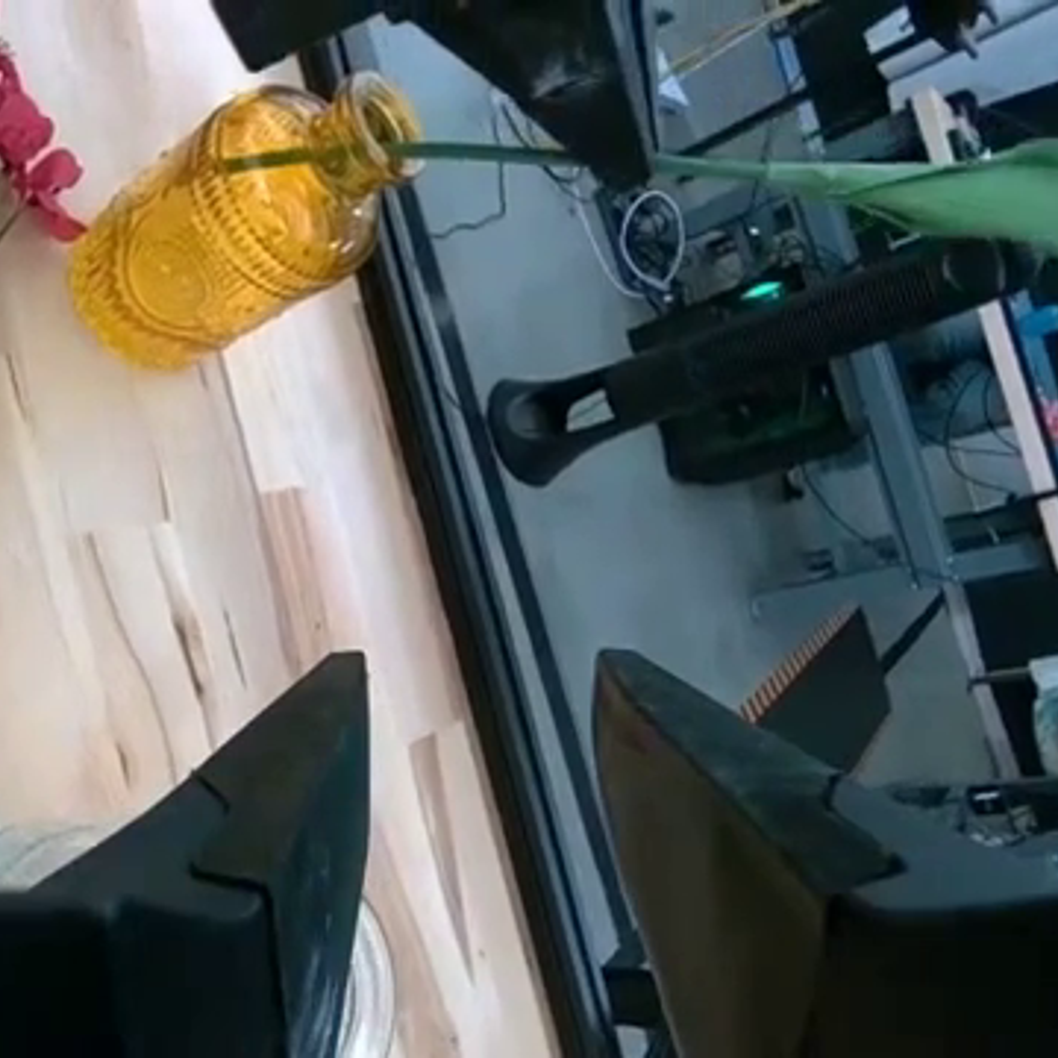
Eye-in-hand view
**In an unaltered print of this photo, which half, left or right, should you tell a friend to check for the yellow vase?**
left

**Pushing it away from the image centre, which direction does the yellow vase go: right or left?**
left

